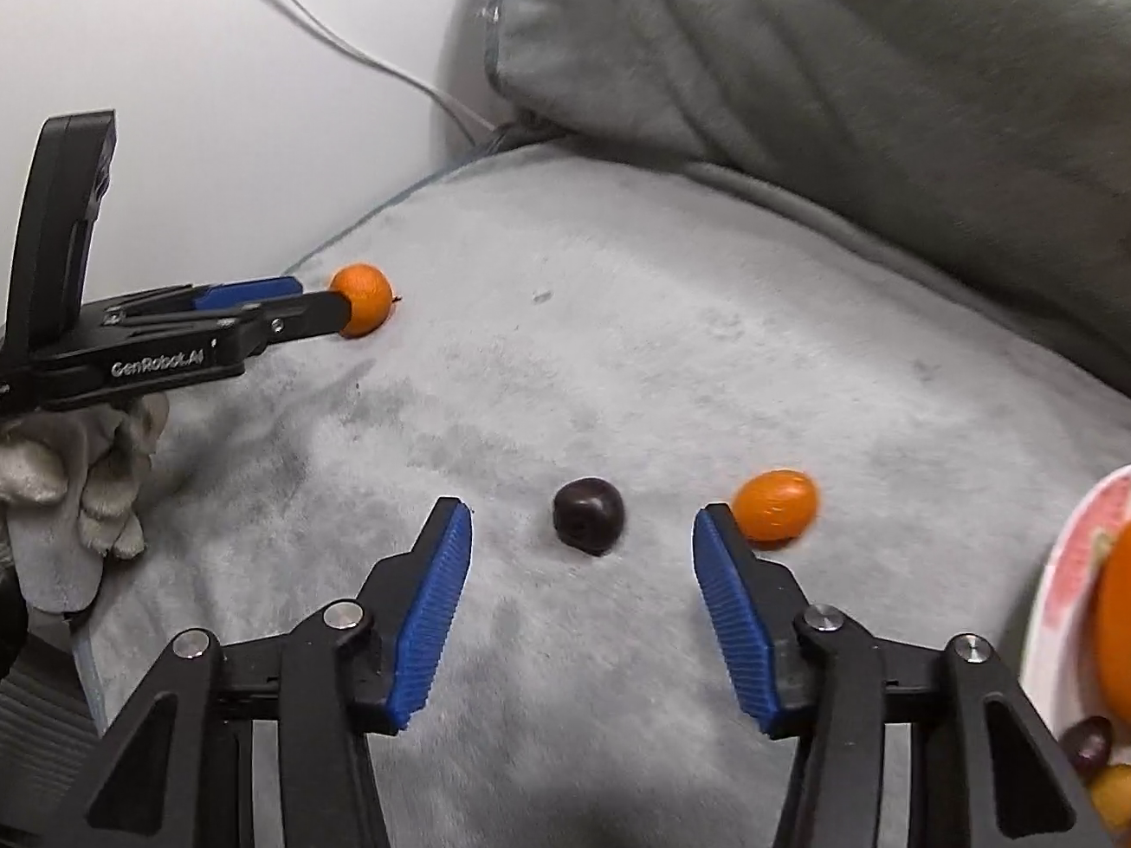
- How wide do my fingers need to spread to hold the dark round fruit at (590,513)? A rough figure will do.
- approx. 2cm
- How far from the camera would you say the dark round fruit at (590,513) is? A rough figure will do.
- approx. 17cm
